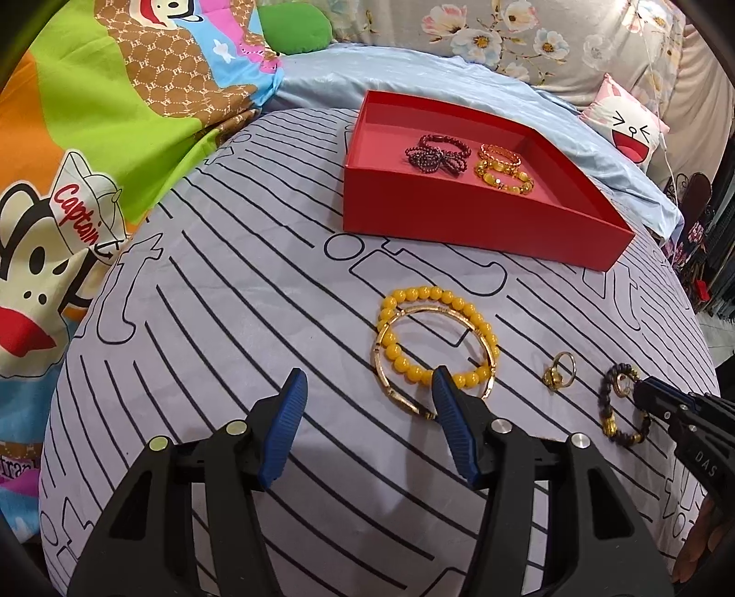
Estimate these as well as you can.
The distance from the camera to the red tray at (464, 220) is 16.8 cm.
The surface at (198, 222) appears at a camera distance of 18.2 cm.
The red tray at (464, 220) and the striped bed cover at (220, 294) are 15.4 cm apart.
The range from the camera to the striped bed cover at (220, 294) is 14.7 cm.
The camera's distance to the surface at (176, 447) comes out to 6.3 cm.
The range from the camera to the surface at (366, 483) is 10.0 cm.
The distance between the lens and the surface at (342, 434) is 11.3 cm.
